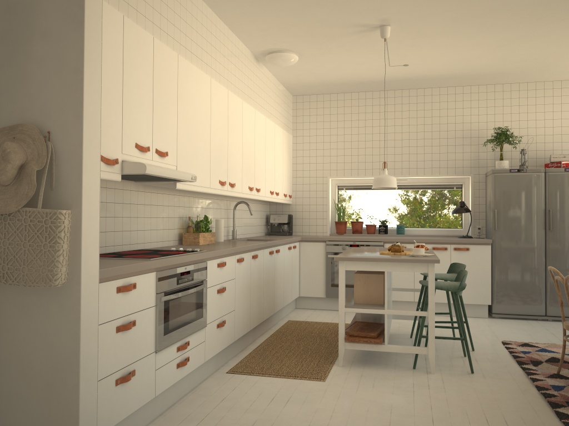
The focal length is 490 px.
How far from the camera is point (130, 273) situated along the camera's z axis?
250 centimetres

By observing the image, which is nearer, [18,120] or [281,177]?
[18,120]

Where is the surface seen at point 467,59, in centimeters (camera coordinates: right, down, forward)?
(197, -162, 532)

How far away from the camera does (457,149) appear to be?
21.0 ft

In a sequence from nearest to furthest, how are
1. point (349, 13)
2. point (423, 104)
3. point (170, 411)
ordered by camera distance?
point (170, 411) → point (349, 13) → point (423, 104)

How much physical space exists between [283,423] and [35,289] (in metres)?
1.54

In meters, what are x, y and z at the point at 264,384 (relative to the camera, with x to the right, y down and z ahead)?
(-0.14, 1.23, 3.44)

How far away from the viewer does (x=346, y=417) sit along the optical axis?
2.88m

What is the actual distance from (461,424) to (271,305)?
2.52 metres

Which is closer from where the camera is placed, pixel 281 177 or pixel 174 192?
pixel 174 192

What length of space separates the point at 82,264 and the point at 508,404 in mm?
2678

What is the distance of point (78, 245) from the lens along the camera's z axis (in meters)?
2.04

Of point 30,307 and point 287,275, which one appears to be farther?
point 287,275

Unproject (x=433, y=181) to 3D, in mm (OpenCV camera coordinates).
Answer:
(1989, -379, 6594)

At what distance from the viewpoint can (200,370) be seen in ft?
11.3

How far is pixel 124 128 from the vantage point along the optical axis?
283 cm

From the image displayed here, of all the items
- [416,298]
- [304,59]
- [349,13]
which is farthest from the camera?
[416,298]

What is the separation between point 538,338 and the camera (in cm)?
482

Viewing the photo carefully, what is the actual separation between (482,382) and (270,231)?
3.83 m

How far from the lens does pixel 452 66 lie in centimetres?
557

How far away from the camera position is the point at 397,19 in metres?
4.28

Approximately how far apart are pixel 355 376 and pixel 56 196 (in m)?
2.50

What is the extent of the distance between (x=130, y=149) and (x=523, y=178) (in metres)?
4.63
